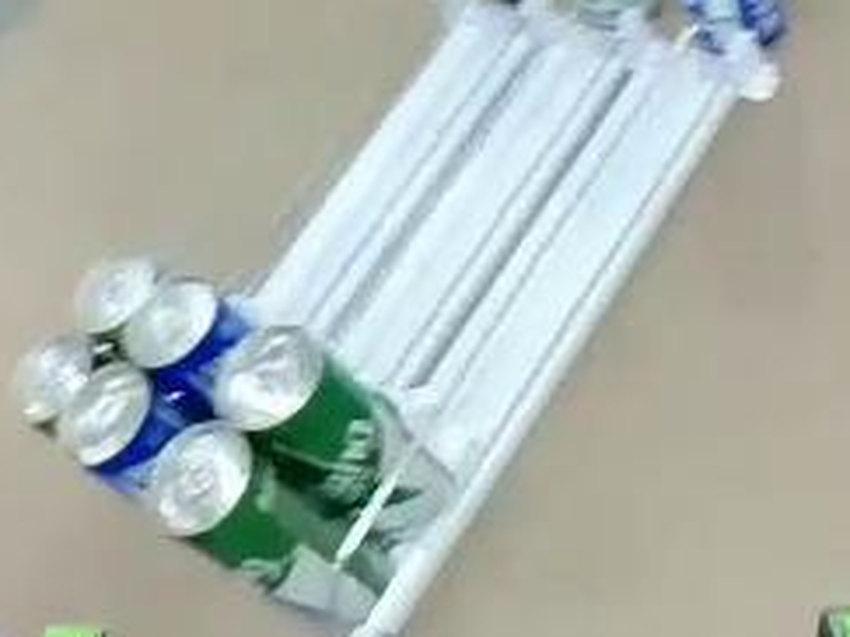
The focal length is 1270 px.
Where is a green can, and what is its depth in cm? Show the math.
Position in the image: (327, 425)
Endpoints: (290, 477), (374, 393)
Span in pixels = √((374 - 290)² + (477 - 393)²) = 119 px
True span ≈ 5.3 cm
Distance from the camera = focal length · true span / span in pixels = 1270 · 5.3 / 119 = 56.6 cm
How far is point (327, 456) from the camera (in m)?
0.546
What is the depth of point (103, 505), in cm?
73.5
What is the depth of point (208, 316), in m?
0.577
